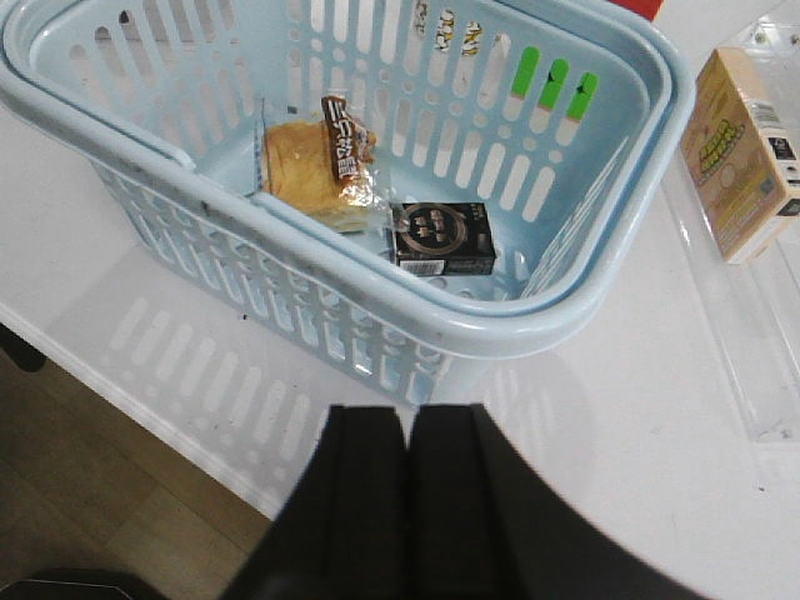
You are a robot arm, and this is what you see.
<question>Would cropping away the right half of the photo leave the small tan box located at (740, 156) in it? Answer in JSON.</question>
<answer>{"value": "no"}</answer>
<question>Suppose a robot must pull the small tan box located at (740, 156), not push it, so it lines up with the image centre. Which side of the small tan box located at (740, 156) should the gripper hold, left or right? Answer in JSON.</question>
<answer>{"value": "left"}</answer>
